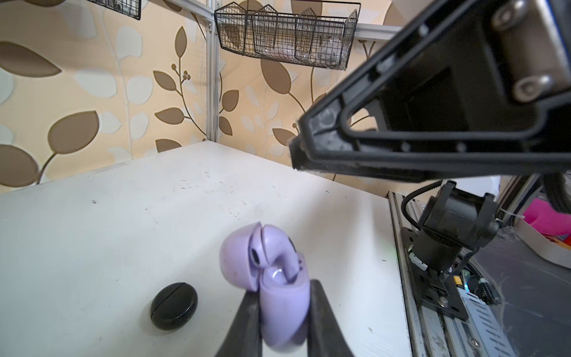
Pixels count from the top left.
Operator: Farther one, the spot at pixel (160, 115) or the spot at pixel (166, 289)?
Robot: The spot at pixel (160, 115)
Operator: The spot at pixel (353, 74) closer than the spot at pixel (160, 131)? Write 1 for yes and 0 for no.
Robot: 1
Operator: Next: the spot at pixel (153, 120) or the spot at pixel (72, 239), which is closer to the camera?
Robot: The spot at pixel (72, 239)
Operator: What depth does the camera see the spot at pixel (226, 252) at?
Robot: About 82 millimetres
